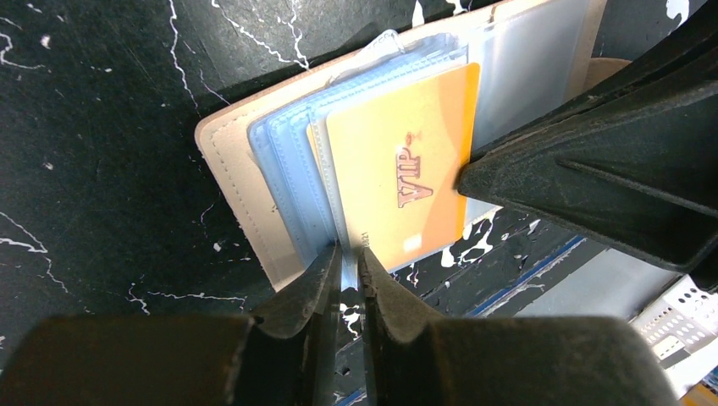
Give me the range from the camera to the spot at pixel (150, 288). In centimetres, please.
12.3 cm.
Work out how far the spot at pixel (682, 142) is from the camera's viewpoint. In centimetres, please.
11.1 cm.
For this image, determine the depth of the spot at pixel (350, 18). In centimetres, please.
10.4 cm.
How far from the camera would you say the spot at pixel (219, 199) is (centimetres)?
11.6 cm.
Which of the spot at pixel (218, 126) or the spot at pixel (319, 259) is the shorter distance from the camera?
The spot at pixel (218, 126).
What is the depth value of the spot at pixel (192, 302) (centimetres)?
13.5 cm.
